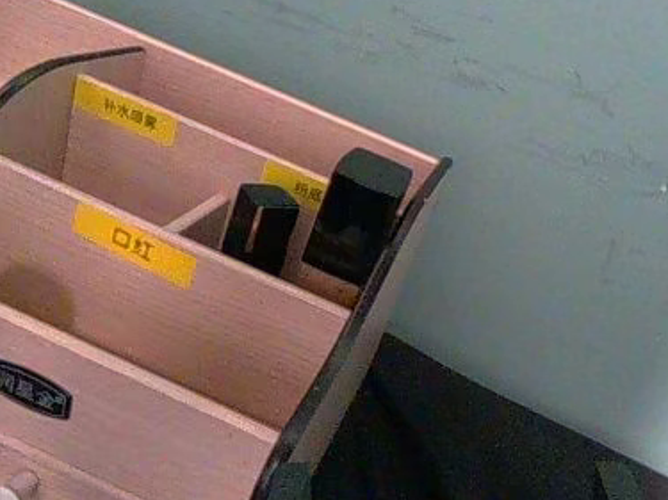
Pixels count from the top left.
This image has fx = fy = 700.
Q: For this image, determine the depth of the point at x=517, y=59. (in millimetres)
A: 372 mm
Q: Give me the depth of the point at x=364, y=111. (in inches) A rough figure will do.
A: 16 in
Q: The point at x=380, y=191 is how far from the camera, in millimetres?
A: 256 mm
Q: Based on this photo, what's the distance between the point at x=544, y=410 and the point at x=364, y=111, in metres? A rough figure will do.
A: 0.22 m
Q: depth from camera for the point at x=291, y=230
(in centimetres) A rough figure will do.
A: 28 cm
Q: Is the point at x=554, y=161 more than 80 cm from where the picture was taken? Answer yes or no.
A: No
